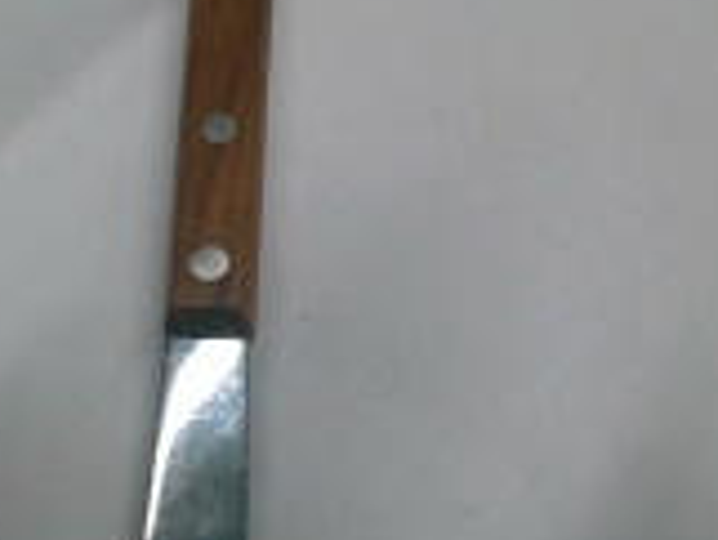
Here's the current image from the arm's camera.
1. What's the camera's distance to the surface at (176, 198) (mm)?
152 mm
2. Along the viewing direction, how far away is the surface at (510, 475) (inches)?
5.4 in
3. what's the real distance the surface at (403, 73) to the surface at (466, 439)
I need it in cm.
7.6 cm
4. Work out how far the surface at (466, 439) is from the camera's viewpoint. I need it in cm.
14.0 cm
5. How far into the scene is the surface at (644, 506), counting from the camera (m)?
0.135 m
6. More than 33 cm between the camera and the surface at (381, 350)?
no
